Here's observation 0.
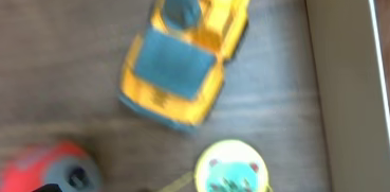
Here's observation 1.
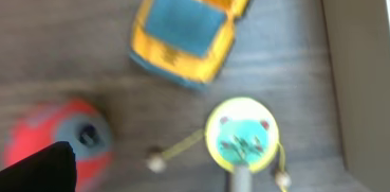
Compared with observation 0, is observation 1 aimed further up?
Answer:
No
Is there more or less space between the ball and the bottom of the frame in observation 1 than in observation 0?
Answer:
More
